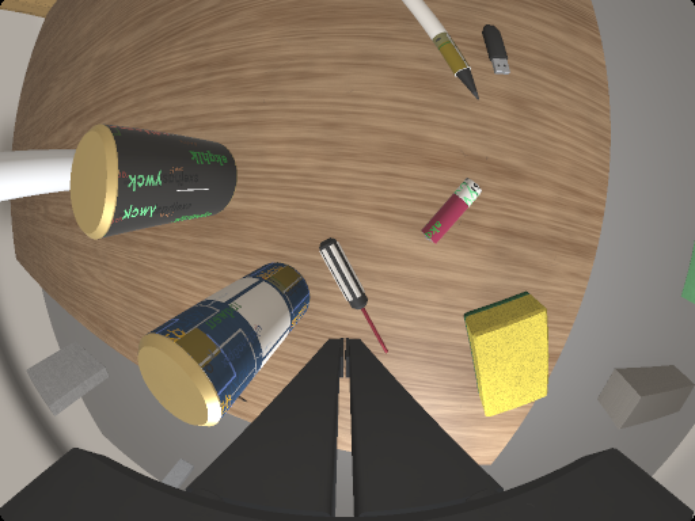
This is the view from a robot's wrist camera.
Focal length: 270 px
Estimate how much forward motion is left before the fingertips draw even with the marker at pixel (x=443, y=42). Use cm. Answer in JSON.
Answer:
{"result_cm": 2.5}
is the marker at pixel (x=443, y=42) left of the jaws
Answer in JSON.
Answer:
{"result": false}
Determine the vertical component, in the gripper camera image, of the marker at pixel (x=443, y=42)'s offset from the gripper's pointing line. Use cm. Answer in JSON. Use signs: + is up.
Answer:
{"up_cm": 19.5}
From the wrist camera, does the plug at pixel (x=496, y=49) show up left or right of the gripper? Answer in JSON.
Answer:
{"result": "right"}
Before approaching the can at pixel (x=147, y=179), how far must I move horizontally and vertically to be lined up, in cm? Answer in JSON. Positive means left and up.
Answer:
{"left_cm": 10.6, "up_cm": 8.6}
